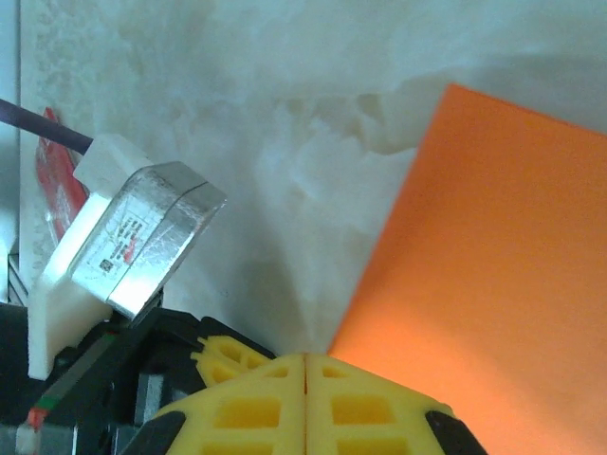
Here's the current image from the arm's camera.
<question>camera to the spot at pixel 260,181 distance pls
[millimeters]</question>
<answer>175 mm</answer>
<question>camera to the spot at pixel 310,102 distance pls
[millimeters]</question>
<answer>152 mm</answer>
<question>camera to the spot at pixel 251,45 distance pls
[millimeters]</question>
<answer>173 mm</answer>
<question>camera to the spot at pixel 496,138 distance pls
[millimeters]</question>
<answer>107 mm</answer>
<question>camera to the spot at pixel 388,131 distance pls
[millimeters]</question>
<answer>130 mm</answer>
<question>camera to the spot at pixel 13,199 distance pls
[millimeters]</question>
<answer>528 mm</answer>
